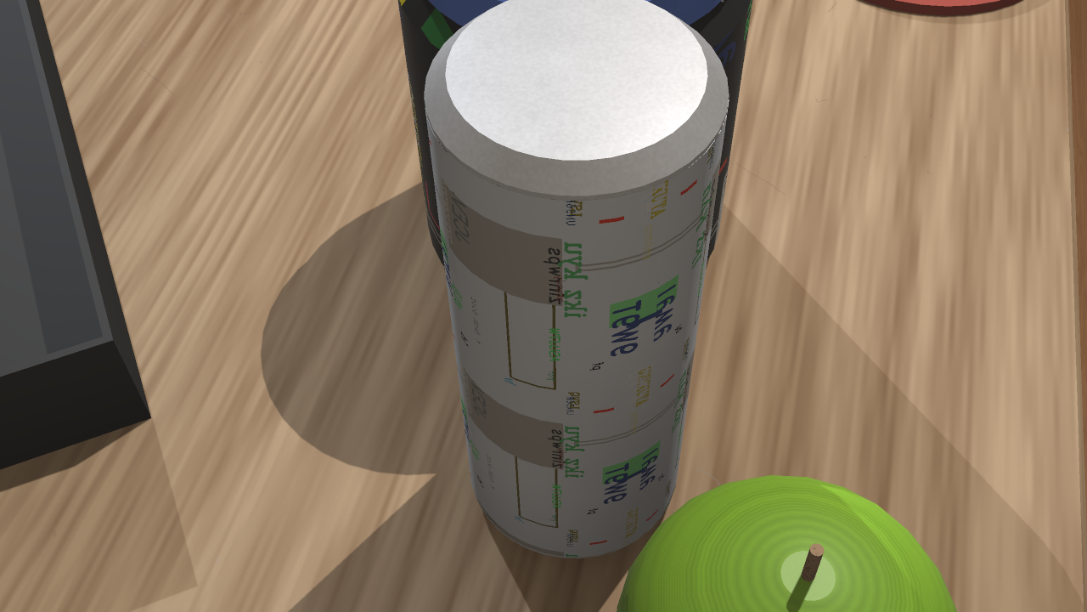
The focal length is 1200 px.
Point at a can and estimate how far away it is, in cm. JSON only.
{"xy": [575, 257], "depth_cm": 20.5}
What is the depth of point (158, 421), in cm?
32.3
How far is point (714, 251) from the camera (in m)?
0.358
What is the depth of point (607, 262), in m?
0.206
